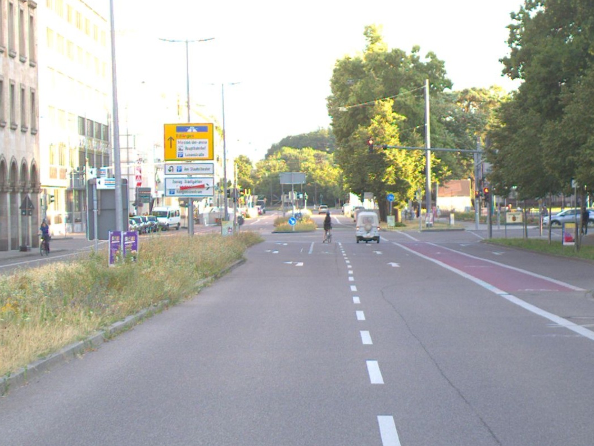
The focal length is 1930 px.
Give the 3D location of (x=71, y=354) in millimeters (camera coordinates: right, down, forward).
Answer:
(-2352, 1360, 20034)

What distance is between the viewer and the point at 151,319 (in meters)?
27.7

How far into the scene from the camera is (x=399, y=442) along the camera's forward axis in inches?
531

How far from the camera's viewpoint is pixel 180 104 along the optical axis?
250 ft

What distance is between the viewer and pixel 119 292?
27697 millimetres

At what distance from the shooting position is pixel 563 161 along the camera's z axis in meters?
78.8

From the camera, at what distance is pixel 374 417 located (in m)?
15.2

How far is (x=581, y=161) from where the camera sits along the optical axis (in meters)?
80.0

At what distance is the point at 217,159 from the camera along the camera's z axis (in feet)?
250

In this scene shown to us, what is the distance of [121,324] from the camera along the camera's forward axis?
24652 mm

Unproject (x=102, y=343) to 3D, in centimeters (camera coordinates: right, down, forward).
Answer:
(-224, 137, 2211)

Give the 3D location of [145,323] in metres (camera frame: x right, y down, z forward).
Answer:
(-2.10, 1.37, 26.65)
